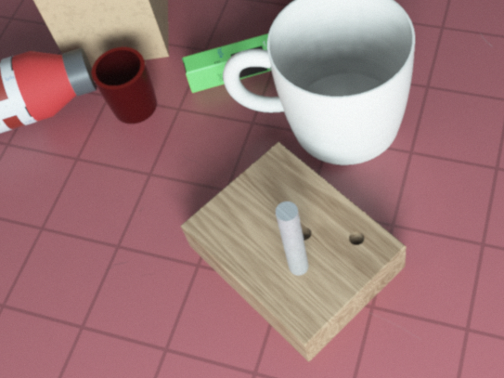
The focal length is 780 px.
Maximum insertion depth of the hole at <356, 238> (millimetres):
13
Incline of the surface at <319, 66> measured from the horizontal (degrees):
81
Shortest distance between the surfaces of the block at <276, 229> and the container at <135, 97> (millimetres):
93
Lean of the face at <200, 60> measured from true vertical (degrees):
90
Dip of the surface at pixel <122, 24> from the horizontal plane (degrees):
90
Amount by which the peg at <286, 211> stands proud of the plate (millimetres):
63
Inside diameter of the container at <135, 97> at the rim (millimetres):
30
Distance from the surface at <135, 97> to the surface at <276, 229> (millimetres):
136
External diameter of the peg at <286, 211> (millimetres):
11
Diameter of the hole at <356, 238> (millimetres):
9
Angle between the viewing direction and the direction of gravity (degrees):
32
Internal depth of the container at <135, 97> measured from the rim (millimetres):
33
